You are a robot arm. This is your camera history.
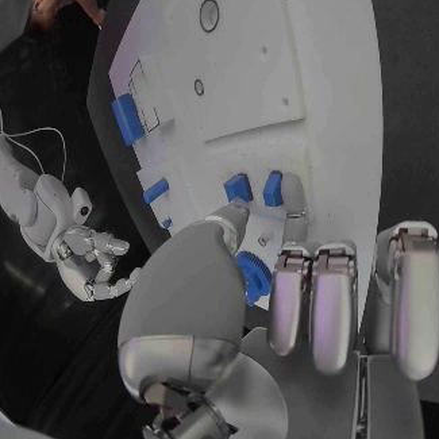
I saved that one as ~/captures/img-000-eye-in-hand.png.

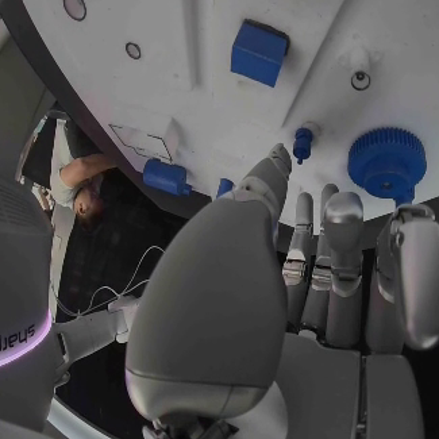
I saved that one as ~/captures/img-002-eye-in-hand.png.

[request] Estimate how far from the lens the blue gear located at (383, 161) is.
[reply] Approximately 0.083 m.
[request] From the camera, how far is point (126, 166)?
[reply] Approximately 0.374 m.
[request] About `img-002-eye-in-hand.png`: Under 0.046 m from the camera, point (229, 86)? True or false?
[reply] False.
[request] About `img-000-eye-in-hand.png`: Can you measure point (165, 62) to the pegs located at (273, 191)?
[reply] Approximately 0.161 m.
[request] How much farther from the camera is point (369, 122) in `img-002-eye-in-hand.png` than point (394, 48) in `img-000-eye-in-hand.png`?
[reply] 0.033 m.
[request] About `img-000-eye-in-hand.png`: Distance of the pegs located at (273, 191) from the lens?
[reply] Approximately 0.122 m.
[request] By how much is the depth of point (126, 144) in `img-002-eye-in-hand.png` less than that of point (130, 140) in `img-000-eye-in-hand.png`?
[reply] 0.067 m.
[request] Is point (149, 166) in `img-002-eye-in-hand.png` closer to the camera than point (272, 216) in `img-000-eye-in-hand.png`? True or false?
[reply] False.
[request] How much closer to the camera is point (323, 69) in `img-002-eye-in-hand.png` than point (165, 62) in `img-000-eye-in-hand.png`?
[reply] 0.098 m.
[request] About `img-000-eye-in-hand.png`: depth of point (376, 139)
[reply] Approximately 0.076 m.
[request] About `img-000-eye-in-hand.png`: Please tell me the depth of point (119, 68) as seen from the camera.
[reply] Approximately 0.245 m.
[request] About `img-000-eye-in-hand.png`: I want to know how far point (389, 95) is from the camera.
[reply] Approximately 0.062 m.
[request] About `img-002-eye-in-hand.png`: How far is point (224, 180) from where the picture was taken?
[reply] Approximately 0.203 m.
